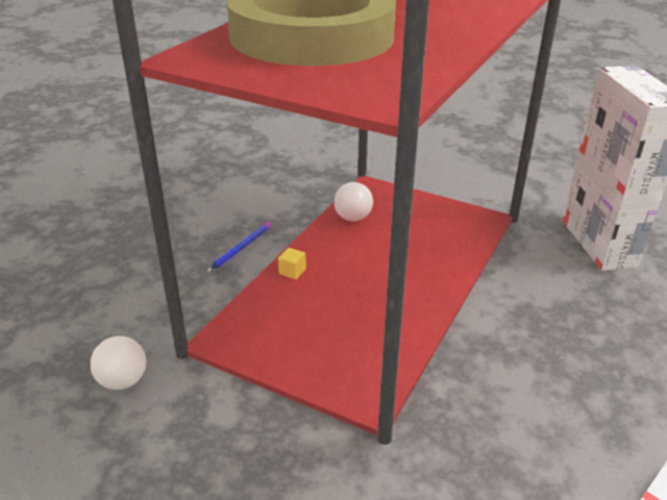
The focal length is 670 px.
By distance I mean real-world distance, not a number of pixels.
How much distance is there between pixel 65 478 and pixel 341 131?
56.3 cm

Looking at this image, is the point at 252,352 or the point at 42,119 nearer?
the point at 252,352

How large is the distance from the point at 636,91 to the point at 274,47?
0.34 meters

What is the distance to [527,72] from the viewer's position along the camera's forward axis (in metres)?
1.07

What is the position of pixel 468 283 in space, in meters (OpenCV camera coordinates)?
(0.124, 0.031, 0.616)

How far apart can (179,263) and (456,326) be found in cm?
26.9

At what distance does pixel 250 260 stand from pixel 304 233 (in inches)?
2.52

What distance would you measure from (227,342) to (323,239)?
0.17 metres

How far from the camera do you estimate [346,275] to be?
626mm

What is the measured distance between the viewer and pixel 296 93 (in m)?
0.38

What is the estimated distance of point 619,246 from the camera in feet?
2.06

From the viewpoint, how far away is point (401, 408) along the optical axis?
19.79 inches

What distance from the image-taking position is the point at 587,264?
0.65 m

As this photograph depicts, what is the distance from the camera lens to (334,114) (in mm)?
358

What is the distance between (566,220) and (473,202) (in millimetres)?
100

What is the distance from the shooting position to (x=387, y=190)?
0.75 m

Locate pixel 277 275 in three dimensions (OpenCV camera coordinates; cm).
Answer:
(-5.1, 2.4, 62.5)

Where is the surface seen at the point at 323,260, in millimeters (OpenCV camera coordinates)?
(-9, 10, 644)

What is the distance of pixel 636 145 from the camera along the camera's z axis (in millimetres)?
569
